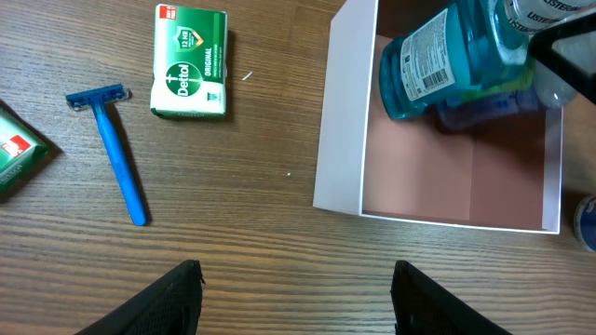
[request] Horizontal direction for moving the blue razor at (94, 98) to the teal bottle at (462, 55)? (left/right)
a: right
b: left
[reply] a
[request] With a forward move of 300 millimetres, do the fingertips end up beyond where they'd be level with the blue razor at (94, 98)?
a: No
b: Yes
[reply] b
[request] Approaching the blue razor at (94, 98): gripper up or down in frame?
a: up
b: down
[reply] a
